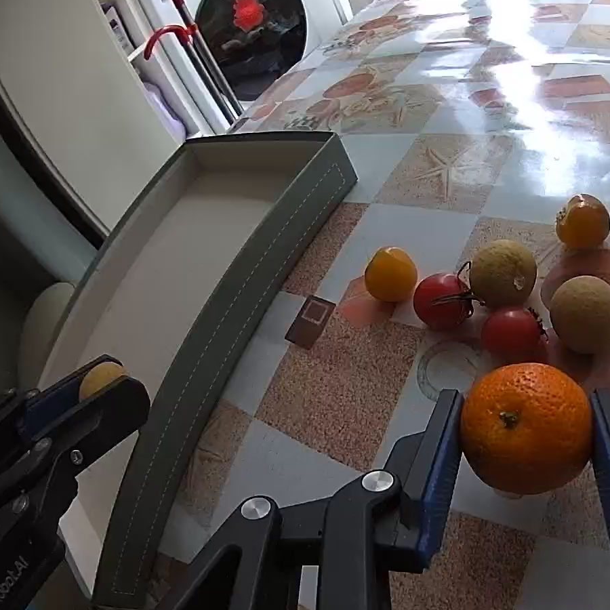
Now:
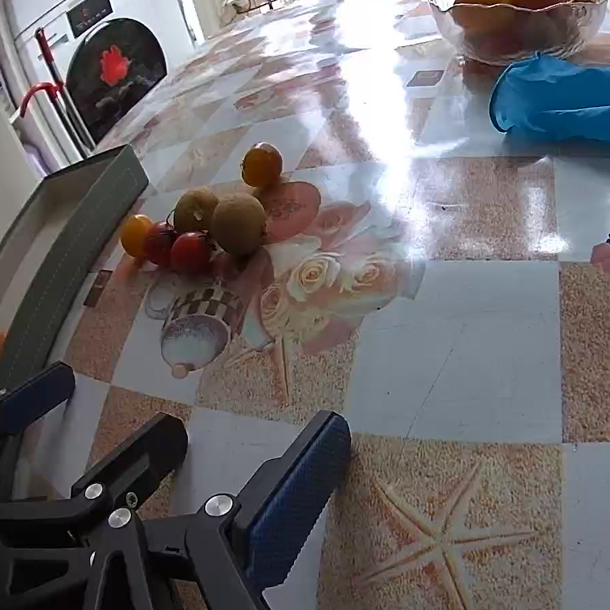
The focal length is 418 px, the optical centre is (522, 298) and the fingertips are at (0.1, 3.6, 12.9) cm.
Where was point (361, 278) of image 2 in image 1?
out of view
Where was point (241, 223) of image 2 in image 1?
[604, 321]
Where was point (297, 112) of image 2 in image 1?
[576, 138]
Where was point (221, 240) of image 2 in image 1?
[558, 327]
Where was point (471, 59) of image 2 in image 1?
out of view
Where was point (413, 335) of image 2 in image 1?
out of view
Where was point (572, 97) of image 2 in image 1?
out of view
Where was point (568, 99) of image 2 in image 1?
out of view
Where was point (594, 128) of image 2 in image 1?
out of view
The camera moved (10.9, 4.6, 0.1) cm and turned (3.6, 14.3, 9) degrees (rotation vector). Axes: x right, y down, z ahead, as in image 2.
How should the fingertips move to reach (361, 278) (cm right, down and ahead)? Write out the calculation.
Match in image 1: out of view, so can't triangulate
Estimated depth ≈ 14.4 cm
Right of the camera ≈ -5.9 cm
Down from the camera ≈ -0.8 cm
Offset = (right, down, depth) - fingertips = (-5.9, -0.8, 14.4) - (0.1, 3.6, 12.9) = (-6.0, -4.4, 1.5) cm
If I closed now, would that point be between the fingertips? no
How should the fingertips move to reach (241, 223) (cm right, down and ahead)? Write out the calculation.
Match in image 1: (604, 321)
Lens distortion: too large to triangulate
Estimated depth ≈ 14.0 cm
Right of the camera ≈ -11.4 cm
Down from the camera ≈ -3.1 cm
Offset = (right, down, depth) - fingertips = (-11.4, -3.1, 14.0) - (0.1, 3.6, 12.9) = (-11.5, -6.7, 1.1) cm
If I closed now, would that point be between the fingertips? no
